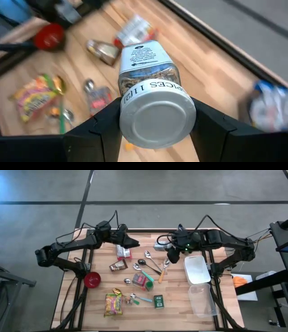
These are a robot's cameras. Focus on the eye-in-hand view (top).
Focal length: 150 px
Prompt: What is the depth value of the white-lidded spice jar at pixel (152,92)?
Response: 77 mm

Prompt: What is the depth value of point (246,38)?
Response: 1402 mm

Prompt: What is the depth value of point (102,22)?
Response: 593 mm

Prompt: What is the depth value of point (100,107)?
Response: 414 mm

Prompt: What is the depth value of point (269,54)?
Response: 1307 mm

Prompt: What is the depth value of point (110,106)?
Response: 88 mm

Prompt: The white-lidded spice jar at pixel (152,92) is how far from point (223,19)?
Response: 1782 mm

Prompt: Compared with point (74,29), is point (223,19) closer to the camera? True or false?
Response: False

